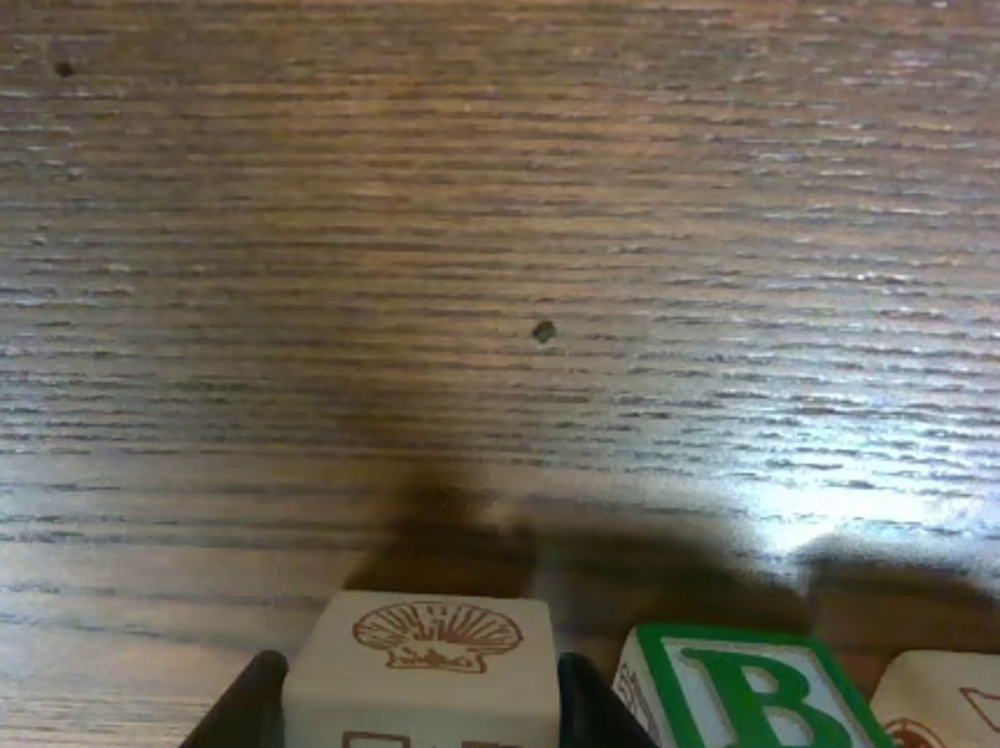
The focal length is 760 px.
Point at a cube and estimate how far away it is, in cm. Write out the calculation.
Location: (420, 686)
Opposite edges: (285, 715), (558, 715)
Span in pixels = 558 - 285 = 273 px
Real span ≈ 2.9 cm
Distance = focal length * real span / span in pixels = 760 * 2.9 / 273 = 8.1 cm
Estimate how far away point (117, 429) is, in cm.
10.0
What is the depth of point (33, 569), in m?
0.109
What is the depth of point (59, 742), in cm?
12.4
